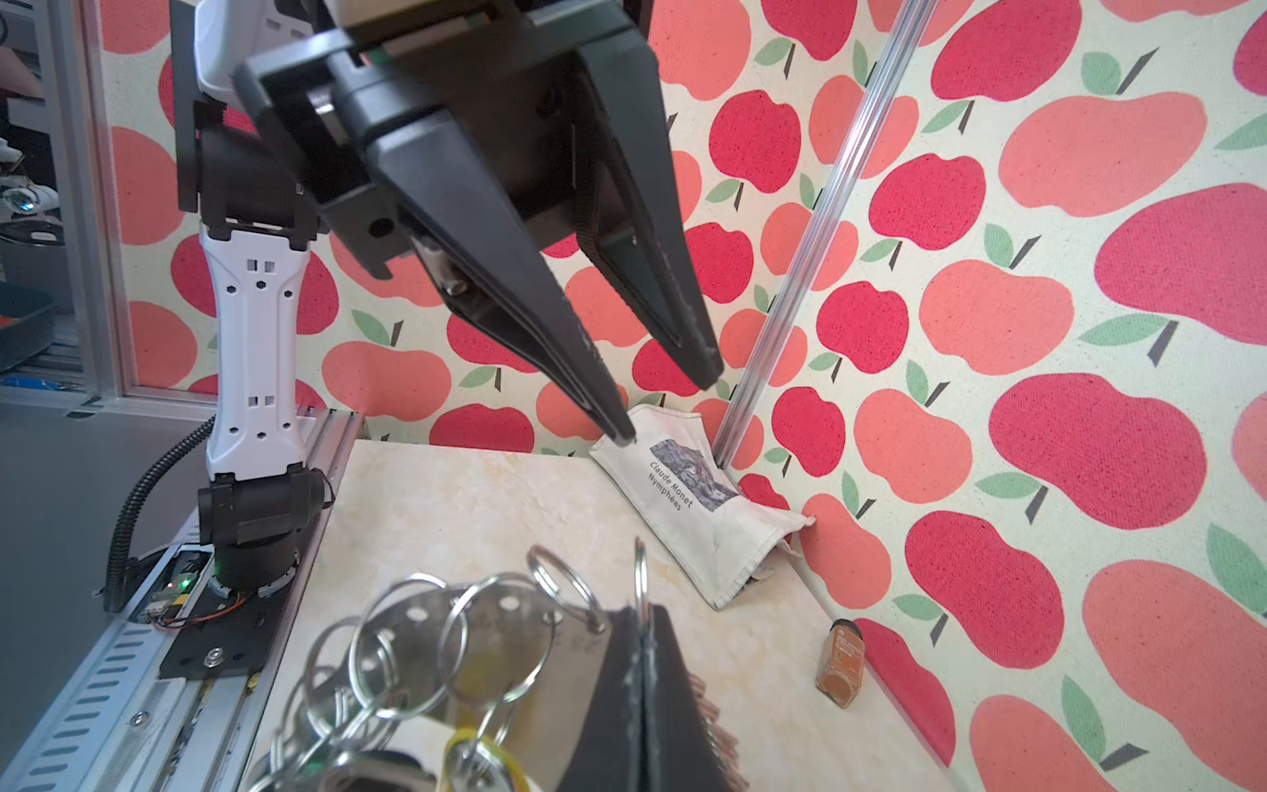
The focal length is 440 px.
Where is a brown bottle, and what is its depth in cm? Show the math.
Pixel: (838, 680)
Edge pixels: (834, 701), (851, 621)
Size in the image = √((851 − 834)² + (701 − 621)²) = 82 px
Real size ≈ 10.3 cm
Depth = focal length × real size / size in the image = 440 × 10.3 / 82 = 55.3 cm
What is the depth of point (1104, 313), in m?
0.506
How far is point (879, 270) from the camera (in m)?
0.765
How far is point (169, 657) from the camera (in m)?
0.376
